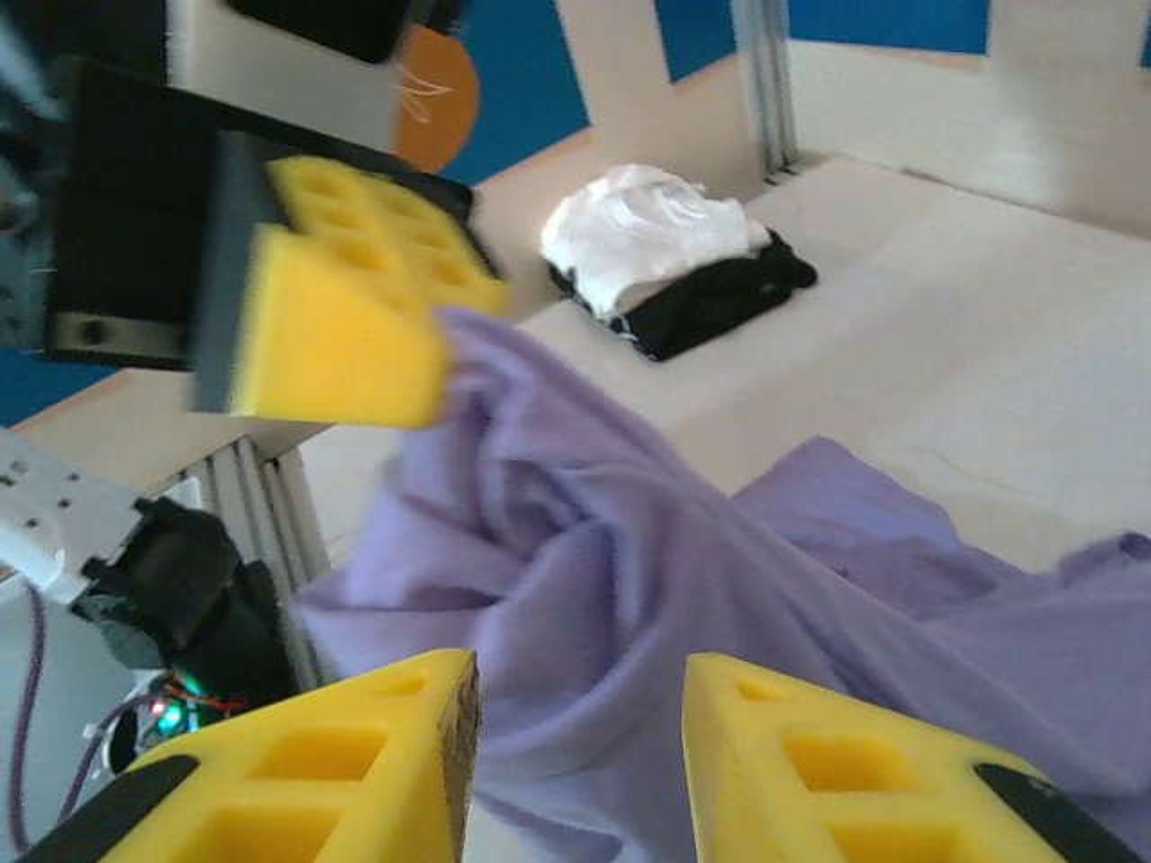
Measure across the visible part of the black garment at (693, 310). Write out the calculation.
True size ≈ 17.6 cm
Endpoints: (632, 341), (798, 258)
Size in the image = √((798 - 632)² + (341 - 258)²) = 186 px
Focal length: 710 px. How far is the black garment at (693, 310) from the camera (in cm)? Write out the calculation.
Distance = focal length · true size / size in the image = 710 · 17.6 / 186 = 67.2 cm
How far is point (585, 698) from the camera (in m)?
0.122
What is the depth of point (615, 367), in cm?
65.6
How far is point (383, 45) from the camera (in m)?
0.165
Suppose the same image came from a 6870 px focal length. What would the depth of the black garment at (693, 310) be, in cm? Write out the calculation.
Distance = focal length · true size / size in the image = 6870 · 17.6 / 186 = 650.1 cm
